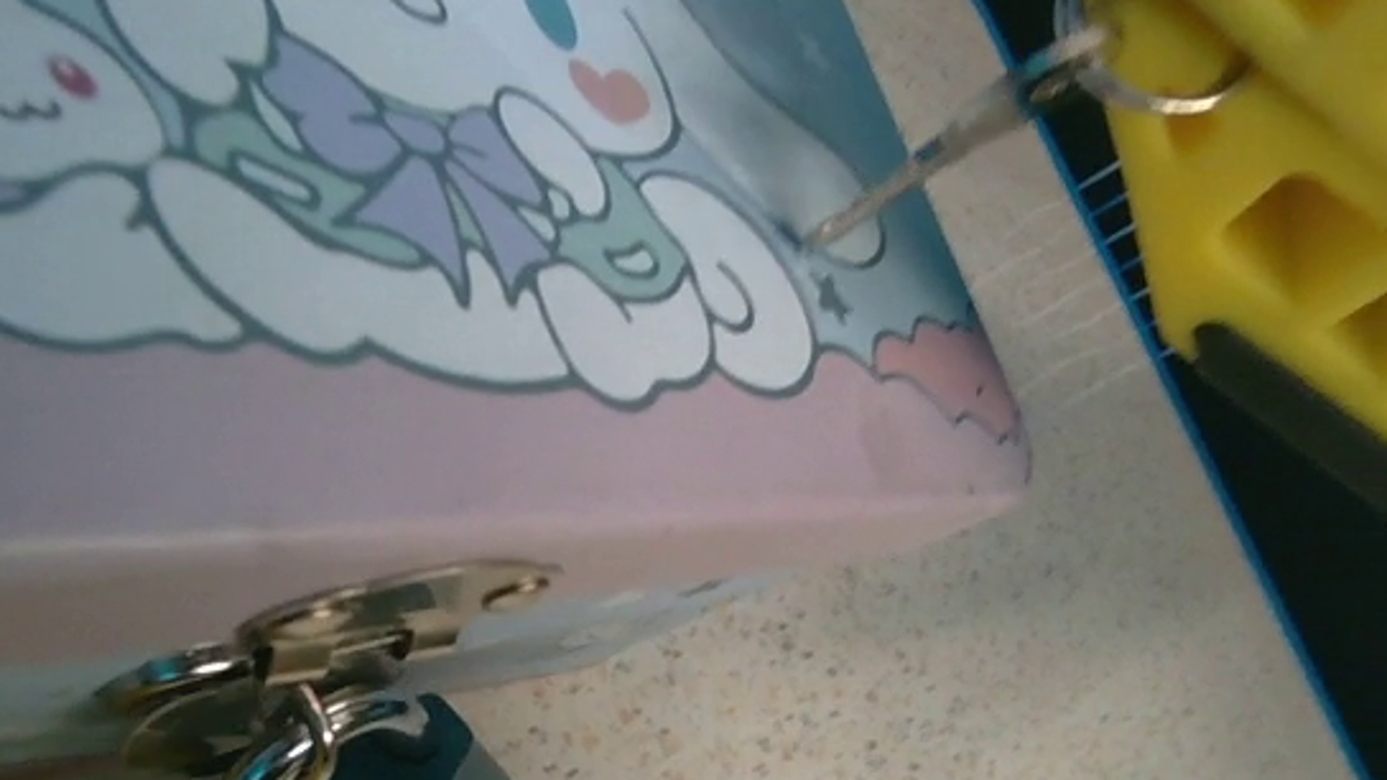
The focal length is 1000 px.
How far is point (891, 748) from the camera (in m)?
0.209
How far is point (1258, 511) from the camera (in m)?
0.533
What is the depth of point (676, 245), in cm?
8.4
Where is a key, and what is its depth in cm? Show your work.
Location: (1044, 82)
Endpoints: (803, 241), (1111, 36)
Apparent size = sqrt((1111 - 803)^2 + (241 - 36)^2) = 370 px
True size: about 3.1 cm
Distance = focal length * true size / apparent size = 1000 * 3.1 / 370 = 8.4 cm
